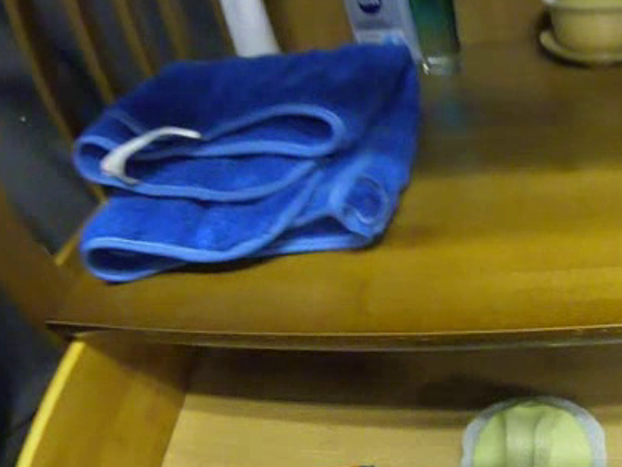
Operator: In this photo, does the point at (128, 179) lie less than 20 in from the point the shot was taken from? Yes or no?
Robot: Yes
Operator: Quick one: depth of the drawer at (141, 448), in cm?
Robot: I'd estimate 30.0 cm.
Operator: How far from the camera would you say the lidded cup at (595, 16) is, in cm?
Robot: About 28.9 cm from the camera.
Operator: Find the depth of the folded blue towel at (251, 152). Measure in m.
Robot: Maybe 0.257 m.
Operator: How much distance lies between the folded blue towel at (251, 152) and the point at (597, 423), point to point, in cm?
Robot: About 23.5 cm, straight-line.
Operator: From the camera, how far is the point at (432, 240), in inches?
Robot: About 8.9 in from the camera.
